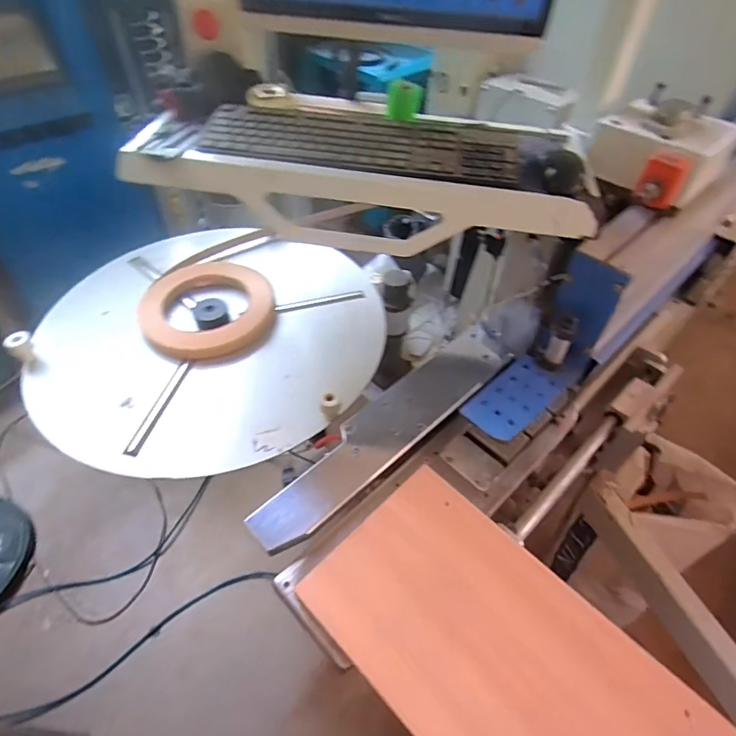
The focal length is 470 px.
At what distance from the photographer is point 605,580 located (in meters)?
1.108

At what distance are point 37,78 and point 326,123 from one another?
1.028m

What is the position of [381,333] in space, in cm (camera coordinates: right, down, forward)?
(2.5, -6.6, 89.4)

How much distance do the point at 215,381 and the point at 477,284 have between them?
60.3cm

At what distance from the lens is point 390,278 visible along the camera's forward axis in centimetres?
101.8

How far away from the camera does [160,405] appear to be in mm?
798

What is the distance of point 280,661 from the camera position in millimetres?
1259

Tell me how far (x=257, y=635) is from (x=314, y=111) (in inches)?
50.03

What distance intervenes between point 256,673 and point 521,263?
3.991ft

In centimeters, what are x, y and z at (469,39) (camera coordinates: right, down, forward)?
(21.3, -68.7, 98.4)

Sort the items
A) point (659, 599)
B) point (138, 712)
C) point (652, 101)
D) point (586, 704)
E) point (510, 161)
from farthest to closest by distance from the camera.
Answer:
point (138, 712)
point (659, 599)
point (652, 101)
point (510, 161)
point (586, 704)

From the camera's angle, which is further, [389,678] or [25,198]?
[25,198]

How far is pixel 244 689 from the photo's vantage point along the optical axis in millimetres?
1225

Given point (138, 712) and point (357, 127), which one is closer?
point (357, 127)

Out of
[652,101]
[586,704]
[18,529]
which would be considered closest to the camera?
[586,704]

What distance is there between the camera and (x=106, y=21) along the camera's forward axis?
4.253 ft

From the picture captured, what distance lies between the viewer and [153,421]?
77.5cm

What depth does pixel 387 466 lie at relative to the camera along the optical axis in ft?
2.187

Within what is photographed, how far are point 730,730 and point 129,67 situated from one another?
1917 mm

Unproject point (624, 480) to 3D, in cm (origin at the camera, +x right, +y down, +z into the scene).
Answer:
(59.5, 26.1, 109.2)

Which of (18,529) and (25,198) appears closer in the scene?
(25,198)

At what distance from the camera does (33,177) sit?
1220 mm

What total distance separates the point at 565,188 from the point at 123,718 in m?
1.482
